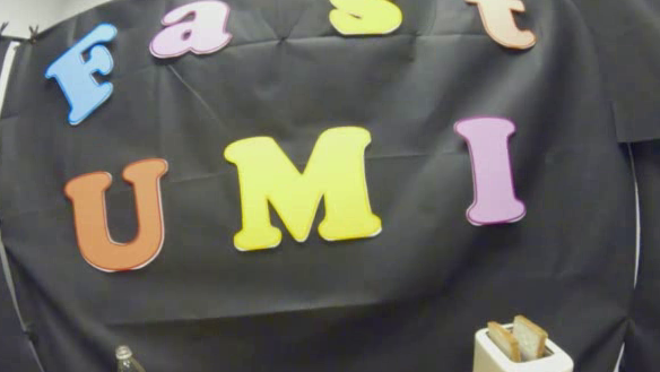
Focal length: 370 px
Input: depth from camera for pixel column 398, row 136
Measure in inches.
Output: roughly 34.6in
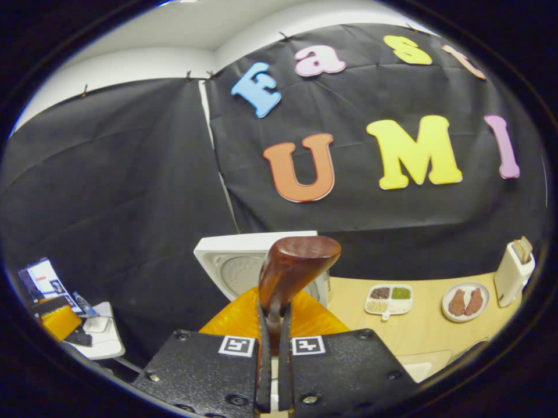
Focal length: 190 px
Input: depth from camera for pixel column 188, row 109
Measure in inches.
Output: roughly 33.5in
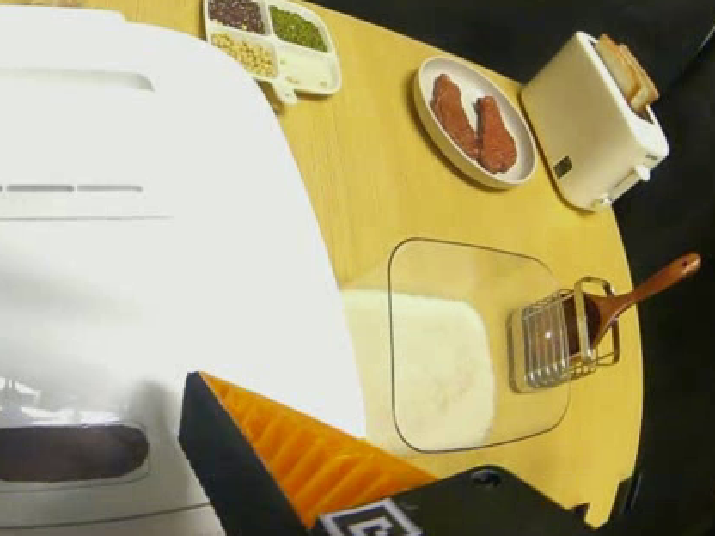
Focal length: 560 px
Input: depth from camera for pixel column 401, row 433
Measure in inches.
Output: roughly 16.0in
